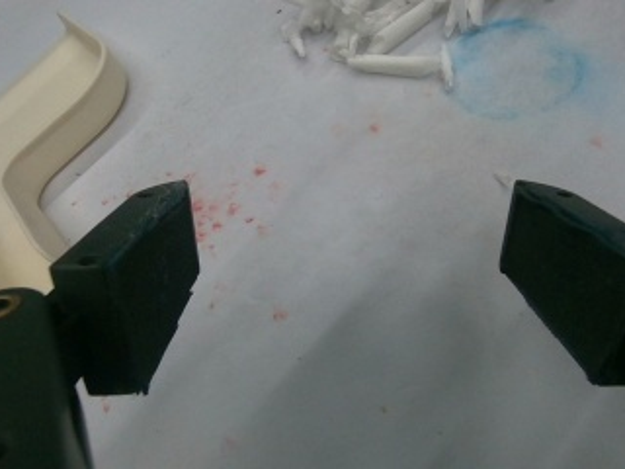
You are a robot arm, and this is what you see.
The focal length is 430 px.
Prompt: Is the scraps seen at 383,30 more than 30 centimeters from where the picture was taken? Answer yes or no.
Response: No.

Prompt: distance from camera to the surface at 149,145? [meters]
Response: Around 0.191 meters.

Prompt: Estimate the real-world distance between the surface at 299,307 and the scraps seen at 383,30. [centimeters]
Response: Around 11.4 centimeters.

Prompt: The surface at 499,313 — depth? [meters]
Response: Around 0.112 meters.

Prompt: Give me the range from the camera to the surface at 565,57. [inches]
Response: Around 5.6 inches.

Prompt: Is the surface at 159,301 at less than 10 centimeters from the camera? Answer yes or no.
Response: Yes.

